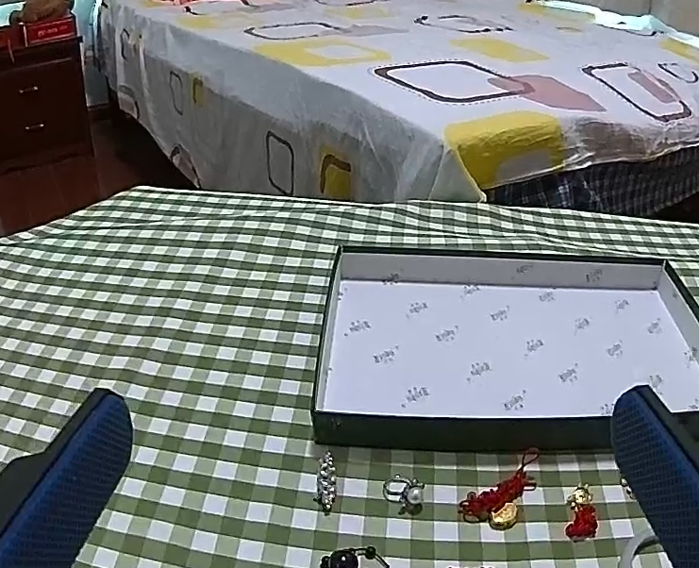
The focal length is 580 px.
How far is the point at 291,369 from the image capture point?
0.452 meters

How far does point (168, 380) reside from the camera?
0.436 m

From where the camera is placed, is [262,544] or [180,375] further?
[180,375]

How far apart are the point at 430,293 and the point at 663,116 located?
819mm

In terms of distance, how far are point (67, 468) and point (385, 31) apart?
1370 millimetres

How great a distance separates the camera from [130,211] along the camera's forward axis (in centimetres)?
70.1

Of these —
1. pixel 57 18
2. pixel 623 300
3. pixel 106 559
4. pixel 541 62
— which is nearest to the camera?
pixel 106 559

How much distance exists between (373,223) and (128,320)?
0.955 feet

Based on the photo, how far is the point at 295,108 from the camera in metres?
0.947

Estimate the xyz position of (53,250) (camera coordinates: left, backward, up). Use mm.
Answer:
(330, -588, 31)

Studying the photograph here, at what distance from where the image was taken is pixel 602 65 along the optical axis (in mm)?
1172

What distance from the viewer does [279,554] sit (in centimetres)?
31.8

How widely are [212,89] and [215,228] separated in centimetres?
70.1

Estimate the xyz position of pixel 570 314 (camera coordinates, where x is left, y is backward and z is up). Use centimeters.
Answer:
(-20.2, -50.7, -3.1)

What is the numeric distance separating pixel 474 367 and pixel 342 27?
110.2cm

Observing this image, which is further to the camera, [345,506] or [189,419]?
[189,419]

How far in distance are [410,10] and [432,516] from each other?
1.598 metres

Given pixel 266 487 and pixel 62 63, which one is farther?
pixel 62 63

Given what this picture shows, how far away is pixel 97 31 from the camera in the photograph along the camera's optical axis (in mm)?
2055

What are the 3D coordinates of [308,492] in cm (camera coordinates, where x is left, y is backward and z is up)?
(2.7, -35.7, -13.4)

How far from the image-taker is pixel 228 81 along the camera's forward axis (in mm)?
1143

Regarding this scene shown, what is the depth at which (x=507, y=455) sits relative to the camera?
1.246ft

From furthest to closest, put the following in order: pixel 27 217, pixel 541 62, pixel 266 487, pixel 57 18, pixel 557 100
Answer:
pixel 57 18
pixel 27 217
pixel 541 62
pixel 557 100
pixel 266 487
